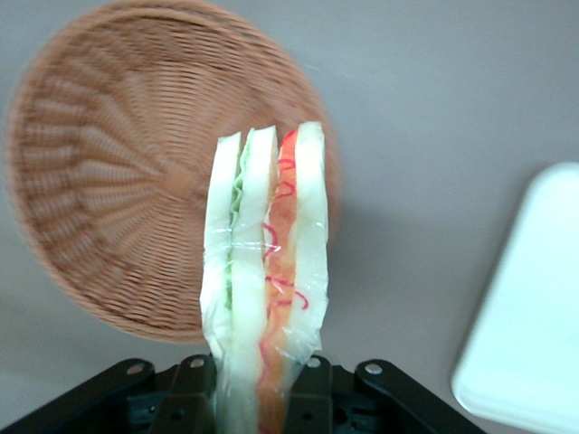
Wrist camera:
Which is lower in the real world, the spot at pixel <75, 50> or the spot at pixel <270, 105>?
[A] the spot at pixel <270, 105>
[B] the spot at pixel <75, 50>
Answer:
[A] the spot at pixel <270, 105>
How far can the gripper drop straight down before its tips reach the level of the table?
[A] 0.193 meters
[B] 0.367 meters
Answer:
[A] 0.193 meters
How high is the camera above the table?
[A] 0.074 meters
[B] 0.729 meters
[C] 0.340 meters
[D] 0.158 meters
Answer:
[C] 0.340 meters
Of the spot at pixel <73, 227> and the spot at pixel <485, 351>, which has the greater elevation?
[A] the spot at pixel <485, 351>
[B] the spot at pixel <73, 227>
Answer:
[B] the spot at pixel <73, 227>
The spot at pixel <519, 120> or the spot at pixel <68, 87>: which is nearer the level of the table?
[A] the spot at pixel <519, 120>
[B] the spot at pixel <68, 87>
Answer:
[A] the spot at pixel <519, 120>
